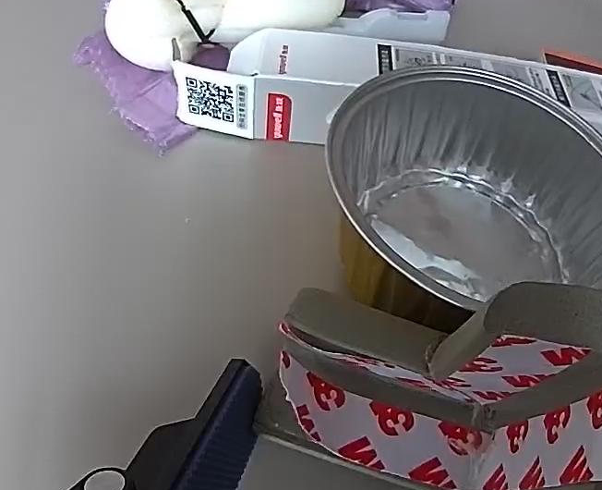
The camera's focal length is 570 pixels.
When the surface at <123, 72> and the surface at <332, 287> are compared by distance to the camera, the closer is the surface at <332, 287>.
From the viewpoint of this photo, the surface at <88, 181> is 0.16 m away.
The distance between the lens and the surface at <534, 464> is 0.09 m.
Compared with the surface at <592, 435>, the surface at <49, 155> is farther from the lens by 0.09 m.
